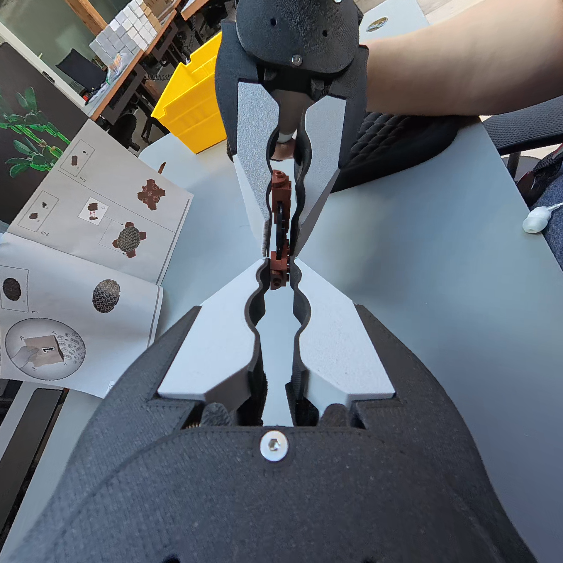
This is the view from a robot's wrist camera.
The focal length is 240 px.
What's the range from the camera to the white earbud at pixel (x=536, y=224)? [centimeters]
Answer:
17.2cm
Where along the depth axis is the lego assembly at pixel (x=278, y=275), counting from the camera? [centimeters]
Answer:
14.0cm
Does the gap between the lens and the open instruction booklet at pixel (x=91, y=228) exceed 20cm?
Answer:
yes
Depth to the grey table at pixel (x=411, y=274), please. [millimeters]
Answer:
208mm
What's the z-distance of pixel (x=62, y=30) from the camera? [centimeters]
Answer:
397.8cm
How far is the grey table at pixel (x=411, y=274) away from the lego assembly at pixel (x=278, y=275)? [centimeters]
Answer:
13.5cm
